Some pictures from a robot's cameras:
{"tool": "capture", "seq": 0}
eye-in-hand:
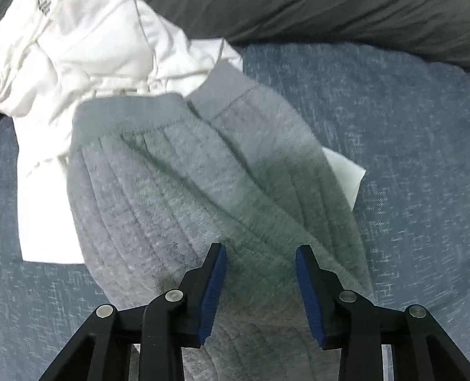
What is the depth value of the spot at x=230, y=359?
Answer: 117 mm.
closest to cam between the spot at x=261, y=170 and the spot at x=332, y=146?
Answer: The spot at x=261, y=170.
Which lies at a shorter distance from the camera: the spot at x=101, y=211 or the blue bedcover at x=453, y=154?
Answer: The spot at x=101, y=211.
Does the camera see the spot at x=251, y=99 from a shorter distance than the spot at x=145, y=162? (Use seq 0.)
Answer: No.
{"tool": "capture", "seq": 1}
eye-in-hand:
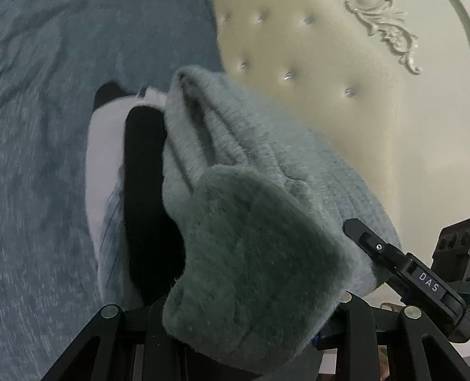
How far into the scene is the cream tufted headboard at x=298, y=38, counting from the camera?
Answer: 417 mm.
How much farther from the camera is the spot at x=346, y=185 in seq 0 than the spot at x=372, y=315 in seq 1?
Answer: 138 mm.
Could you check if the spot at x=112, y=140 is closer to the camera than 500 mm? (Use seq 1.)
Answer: Yes.
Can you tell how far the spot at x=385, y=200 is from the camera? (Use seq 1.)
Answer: 360 mm.
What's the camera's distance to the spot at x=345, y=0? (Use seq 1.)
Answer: 333 mm.
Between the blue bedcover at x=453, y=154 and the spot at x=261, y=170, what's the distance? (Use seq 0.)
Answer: 250 mm.
